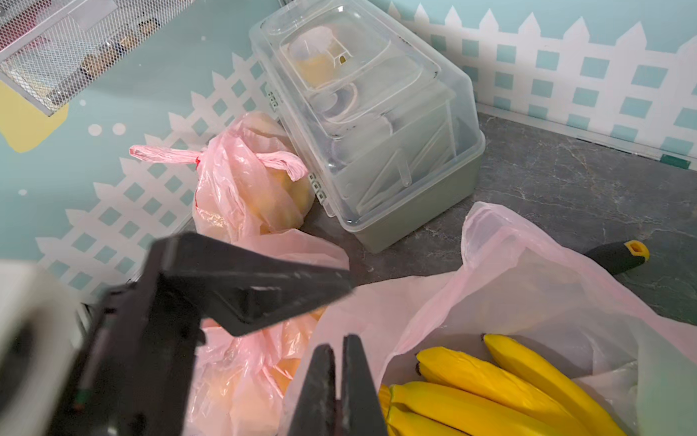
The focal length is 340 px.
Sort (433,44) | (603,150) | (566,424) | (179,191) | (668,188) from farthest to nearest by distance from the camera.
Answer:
(179,191) → (433,44) → (603,150) → (668,188) → (566,424)

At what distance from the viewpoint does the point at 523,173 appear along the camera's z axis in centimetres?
52.9

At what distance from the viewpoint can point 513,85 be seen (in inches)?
22.66

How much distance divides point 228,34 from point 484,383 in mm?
719

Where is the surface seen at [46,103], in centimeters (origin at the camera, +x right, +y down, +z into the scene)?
(-37.9, -13.3, 39.0)

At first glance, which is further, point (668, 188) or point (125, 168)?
point (125, 168)

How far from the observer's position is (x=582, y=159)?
1.680ft

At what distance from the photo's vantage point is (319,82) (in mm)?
440

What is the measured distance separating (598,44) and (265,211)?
511mm

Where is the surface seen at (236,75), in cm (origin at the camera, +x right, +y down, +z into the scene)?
(-25.7, -30.3, 72.6)

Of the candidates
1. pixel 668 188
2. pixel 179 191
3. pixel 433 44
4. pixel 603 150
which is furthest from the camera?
pixel 179 191

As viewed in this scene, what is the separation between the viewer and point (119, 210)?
0.655 meters

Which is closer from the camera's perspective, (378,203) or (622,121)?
(378,203)

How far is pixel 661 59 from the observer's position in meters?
0.423

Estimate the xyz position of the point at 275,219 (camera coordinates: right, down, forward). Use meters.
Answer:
(-0.114, 0.000, 0.512)

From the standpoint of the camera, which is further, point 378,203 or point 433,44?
point 433,44

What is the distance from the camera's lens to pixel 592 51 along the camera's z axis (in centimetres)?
46.2

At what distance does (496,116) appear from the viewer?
0.623m

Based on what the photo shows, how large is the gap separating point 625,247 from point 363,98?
1.143 ft

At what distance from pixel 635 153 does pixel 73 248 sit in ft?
3.123

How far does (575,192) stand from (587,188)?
1.7 cm

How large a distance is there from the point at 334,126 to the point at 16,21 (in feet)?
1.454

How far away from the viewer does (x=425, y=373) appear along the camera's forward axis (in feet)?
1.108
